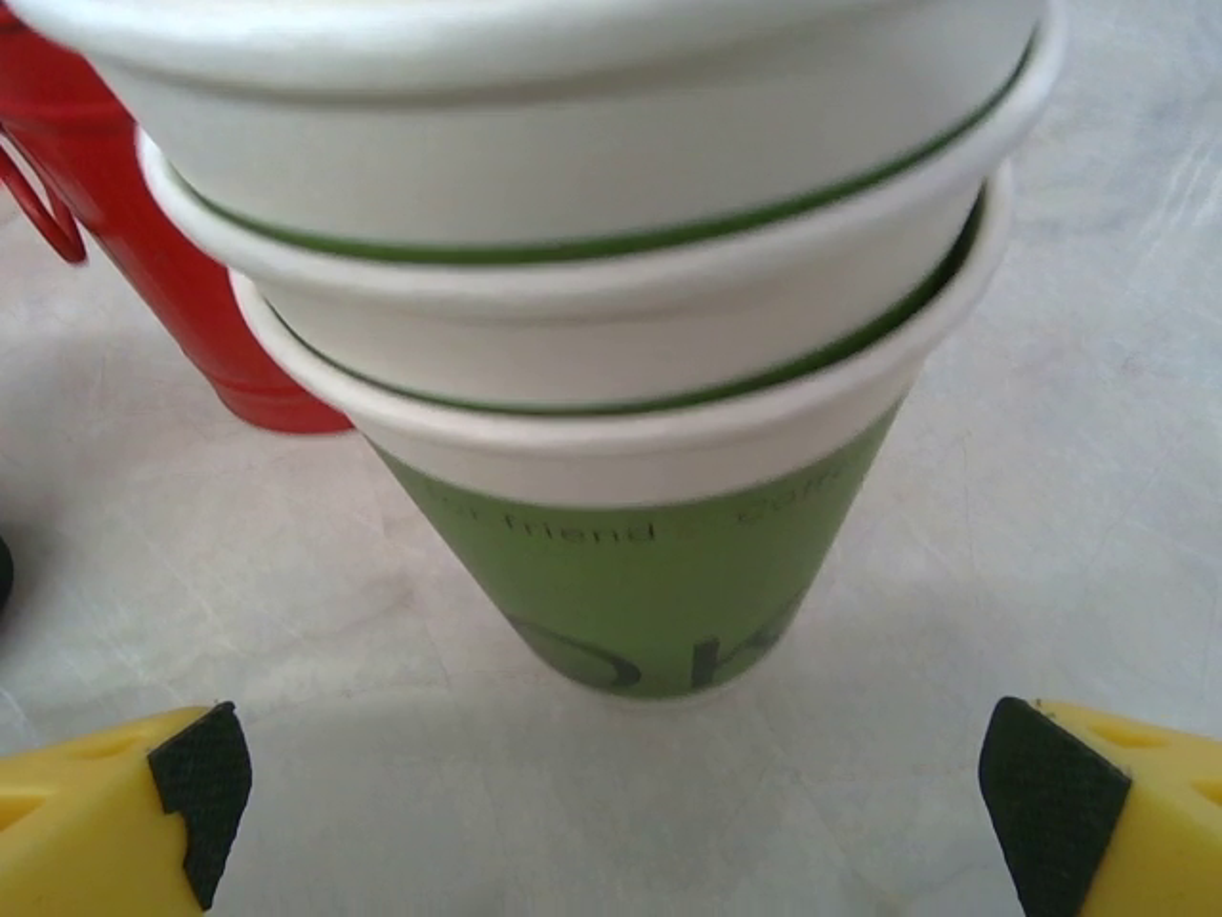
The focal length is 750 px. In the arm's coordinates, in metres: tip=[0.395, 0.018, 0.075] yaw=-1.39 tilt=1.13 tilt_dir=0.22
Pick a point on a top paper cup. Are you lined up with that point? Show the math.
Top paper cup: pixel (461, 132)
Where the gripper would land if lowered straight down: (643, 851)
Gap right in the picture ≈ -0.003 m
Gap up in the picture ≈ 0.013 m
Picture right, in the arm's axes = (cos(yaw), sin(yaw)) = (cos(-1.39), sin(-1.39)) = (0.180, -0.984)
Picture up, in the arm's axes = (-sin(yaw), cos(yaw)) = (0.984, 0.180)
Move = gap right * picture right + gap up * picture up = -0.003 * (0.180, -0.984) + 0.013 * (0.984, 0.180) = (0.012, 0.005) m
Goal = tip + move = (0.395, 0.018) + (0.012, 0.005) = (0.407, 0.023) m
Distance to move = sqrt(0.012^2 + 0.005^2) = 0.013 m
Lined up (within 0.02 m)? 0.013 < 0.02, so yes
